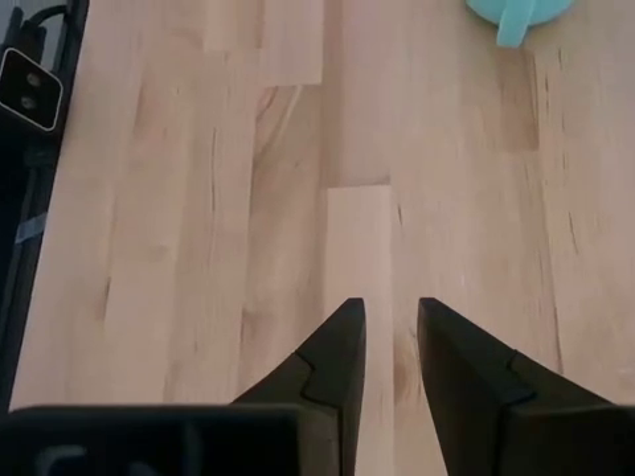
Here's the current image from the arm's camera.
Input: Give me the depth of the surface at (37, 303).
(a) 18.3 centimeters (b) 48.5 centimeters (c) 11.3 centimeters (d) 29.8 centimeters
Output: (d)
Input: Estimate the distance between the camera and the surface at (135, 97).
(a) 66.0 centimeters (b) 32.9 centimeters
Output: (b)
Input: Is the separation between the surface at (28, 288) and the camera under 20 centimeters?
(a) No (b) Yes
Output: (a)
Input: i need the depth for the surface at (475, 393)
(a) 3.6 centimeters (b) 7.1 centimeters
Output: (b)
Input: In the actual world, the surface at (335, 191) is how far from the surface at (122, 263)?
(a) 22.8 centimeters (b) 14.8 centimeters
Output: (b)
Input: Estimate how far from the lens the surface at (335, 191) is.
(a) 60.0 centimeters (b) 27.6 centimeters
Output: (b)
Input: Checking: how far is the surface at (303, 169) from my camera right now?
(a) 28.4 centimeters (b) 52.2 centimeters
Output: (a)
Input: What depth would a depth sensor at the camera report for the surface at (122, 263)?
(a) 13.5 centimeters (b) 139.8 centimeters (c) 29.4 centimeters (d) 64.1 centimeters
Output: (c)
